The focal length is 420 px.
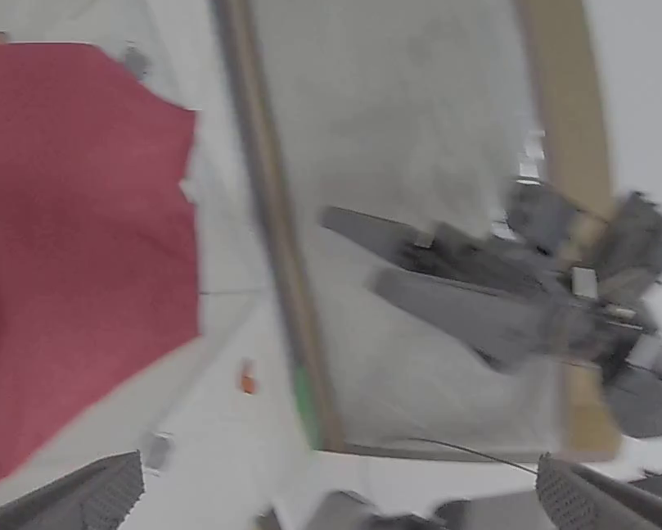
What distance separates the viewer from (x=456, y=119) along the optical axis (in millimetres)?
418

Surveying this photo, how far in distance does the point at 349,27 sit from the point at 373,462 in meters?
0.56

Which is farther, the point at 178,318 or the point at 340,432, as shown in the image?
the point at 340,432

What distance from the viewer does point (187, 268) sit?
0.26m

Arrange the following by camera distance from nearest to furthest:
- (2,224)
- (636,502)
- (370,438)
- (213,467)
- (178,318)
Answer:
1. (636,502)
2. (2,224)
3. (178,318)
4. (213,467)
5. (370,438)

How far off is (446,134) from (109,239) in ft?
1.12

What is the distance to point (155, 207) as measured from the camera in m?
0.23

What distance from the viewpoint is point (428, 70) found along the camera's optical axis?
414 millimetres

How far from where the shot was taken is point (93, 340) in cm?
21.1

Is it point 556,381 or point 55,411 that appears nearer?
point 55,411

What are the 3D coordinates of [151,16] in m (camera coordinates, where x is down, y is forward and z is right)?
(-0.263, 0.391, -0.191)

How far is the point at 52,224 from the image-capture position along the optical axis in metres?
0.20

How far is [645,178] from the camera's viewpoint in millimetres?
474

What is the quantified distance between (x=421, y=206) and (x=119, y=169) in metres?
0.34

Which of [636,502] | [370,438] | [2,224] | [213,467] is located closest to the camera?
[636,502]

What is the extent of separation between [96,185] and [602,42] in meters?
0.58

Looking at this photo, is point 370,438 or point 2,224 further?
point 370,438

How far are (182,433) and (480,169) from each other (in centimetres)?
40.6

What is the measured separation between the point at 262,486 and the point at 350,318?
0.24 meters

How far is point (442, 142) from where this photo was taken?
16.99 inches

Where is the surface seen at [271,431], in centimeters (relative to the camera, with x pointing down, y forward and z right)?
(21.3, 52.1, -7.6)

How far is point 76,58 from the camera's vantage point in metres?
0.19

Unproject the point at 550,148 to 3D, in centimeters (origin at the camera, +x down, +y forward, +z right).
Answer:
(-12.0, 40.1, 22.7)
